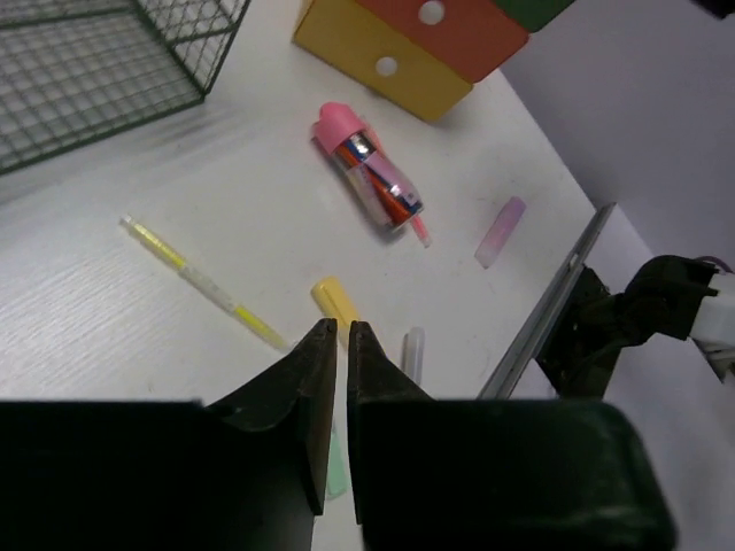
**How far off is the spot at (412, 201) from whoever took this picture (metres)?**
0.415 m

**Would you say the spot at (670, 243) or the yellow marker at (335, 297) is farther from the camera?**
The spot at (670, 243)

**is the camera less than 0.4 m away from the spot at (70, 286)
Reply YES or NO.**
YES

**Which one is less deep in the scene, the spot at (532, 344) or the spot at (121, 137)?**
The spot at (121, 137)

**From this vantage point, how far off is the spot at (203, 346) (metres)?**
0.320 m

